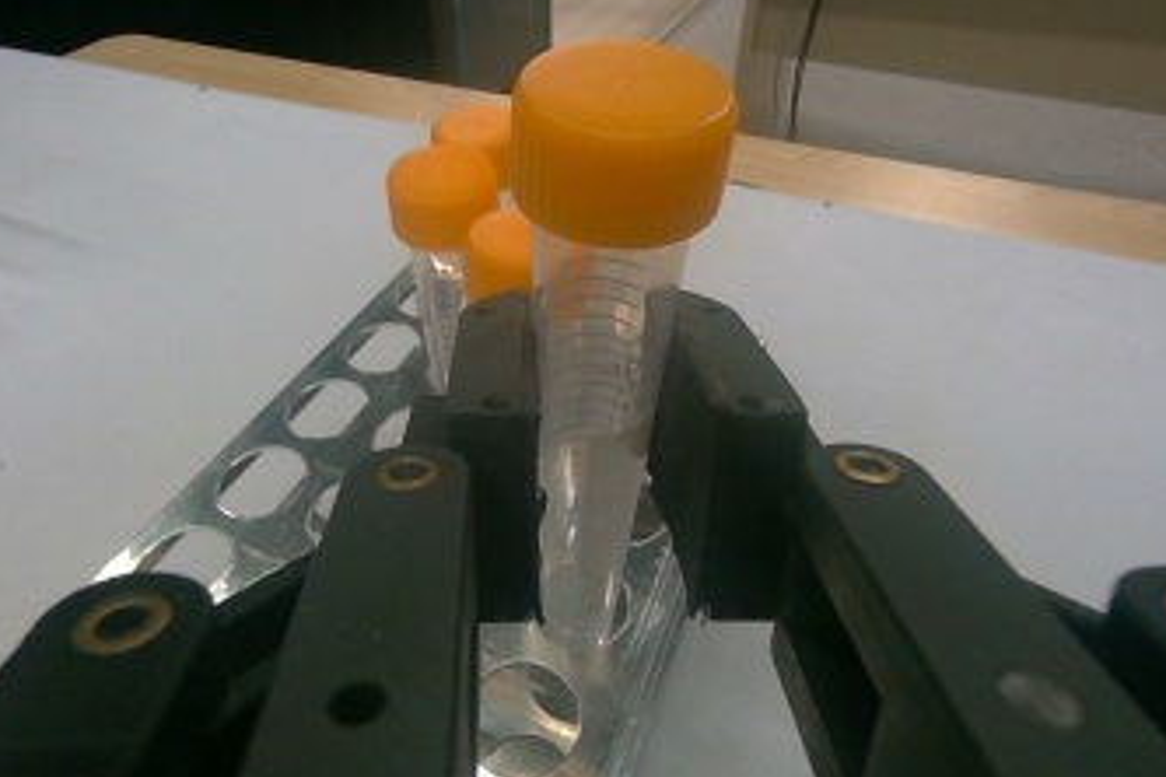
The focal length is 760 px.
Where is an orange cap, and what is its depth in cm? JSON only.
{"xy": [439, 180], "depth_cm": 14.0}
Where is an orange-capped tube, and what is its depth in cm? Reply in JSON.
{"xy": [625, 106], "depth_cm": 6.1}
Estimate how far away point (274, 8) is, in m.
1.329
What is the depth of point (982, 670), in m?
0.050
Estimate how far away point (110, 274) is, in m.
0.345
